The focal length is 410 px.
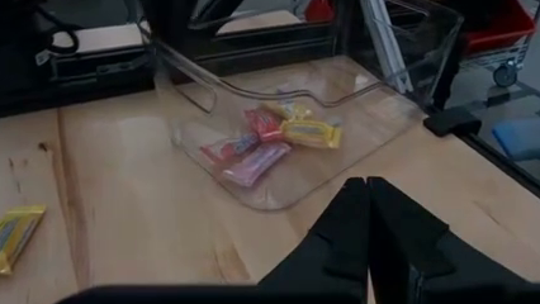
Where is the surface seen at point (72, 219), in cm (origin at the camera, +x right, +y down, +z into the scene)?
(-13.5, 4.6, 30.5)

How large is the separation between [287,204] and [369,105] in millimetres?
171

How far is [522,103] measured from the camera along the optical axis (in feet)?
6.902

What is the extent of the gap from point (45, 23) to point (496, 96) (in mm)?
2319

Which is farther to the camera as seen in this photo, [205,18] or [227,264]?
[205,18]

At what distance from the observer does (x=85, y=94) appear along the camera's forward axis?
42.0 cm

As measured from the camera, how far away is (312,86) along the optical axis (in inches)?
17.82

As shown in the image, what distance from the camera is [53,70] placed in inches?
16.79

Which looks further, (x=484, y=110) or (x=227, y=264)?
(x=484, y=110)

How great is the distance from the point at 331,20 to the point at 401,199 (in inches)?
18.01

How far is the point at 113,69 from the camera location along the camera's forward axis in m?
0.433

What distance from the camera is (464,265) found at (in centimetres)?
6.0

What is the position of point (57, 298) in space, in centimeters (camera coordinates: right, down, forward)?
(-12.1, 8.4, 25.7)

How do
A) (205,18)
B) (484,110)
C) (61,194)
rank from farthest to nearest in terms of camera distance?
(484,110) → (205,18) → (61,194)

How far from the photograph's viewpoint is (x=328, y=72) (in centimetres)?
48.1

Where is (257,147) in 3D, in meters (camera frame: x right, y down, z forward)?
(-0.010, -0.004, 0.365)

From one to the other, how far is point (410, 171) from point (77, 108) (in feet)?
1.040

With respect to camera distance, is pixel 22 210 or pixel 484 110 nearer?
pixel 22 210

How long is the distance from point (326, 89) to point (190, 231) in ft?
0.756

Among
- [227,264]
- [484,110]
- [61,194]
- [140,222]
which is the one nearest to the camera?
[227,264]

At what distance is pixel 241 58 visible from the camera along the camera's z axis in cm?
47.0

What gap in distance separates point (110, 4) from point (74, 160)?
260.4 centimetres

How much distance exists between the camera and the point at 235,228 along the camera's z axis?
0.298 meters
